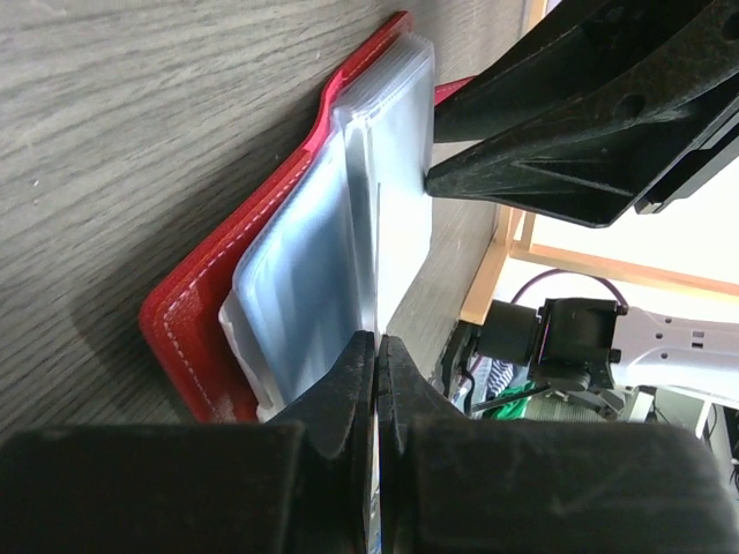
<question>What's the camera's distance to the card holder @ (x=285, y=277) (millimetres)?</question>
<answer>118 millimetres</answer>
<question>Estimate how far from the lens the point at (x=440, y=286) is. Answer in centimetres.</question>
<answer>37.3 centimetres</answer>
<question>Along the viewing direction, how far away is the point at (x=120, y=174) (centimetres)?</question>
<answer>8.9 centimetres</answer>
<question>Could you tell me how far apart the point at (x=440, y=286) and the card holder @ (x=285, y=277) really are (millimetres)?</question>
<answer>265 millimetres</answer>
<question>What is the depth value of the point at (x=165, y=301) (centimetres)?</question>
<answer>9.6 centimetres</answer>
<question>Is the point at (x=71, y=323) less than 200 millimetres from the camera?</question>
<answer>yep</answer>
